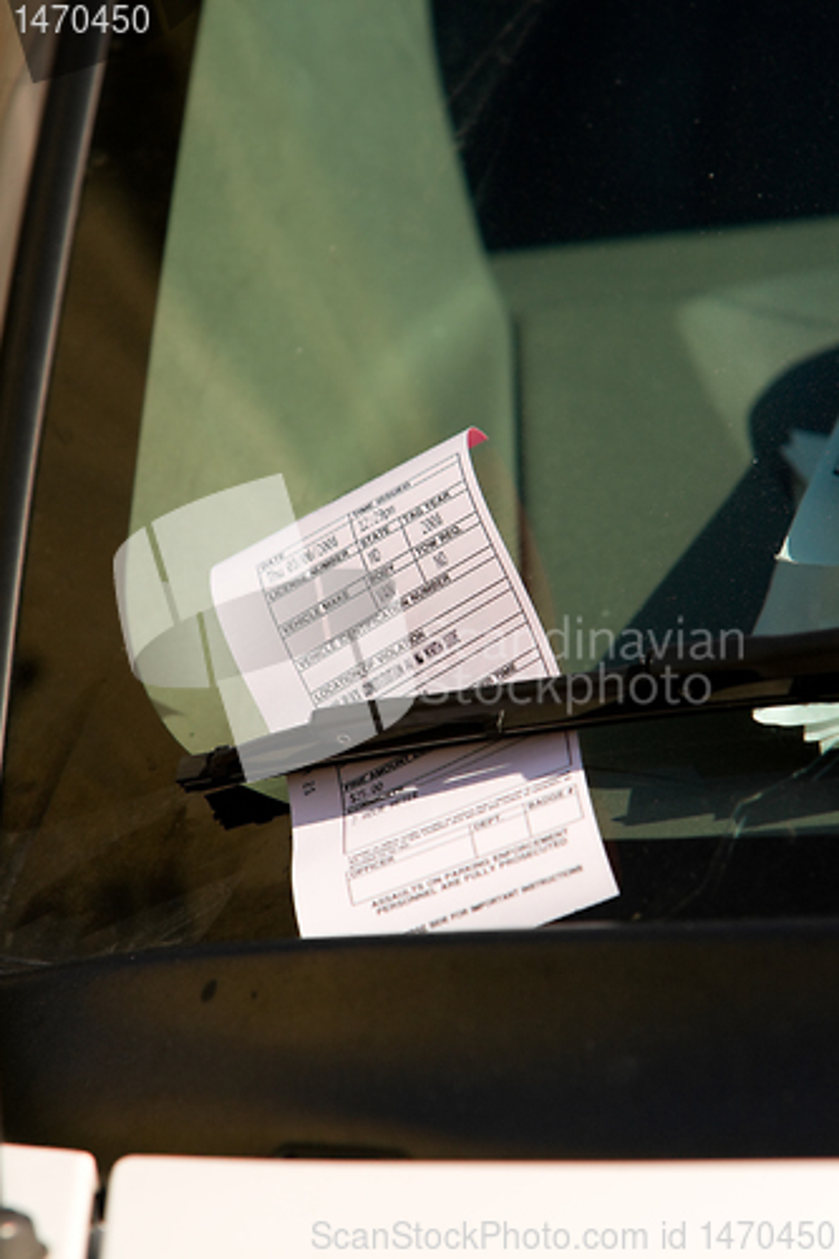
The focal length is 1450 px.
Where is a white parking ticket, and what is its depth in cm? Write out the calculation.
Pixel: (414, 638)
Edges: (348, 497), (479, 925)
Apparent size = √((479 - 348)² + (925 - 497)²) = 448 px
True size ≈ 16.5 cm
Distance from the camera = focal length · true size / apparent size = 1450 · 16.5 / 448 = 53.4 cm
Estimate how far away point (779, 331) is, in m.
0.635
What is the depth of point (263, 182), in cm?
70.4
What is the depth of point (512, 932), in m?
0.471
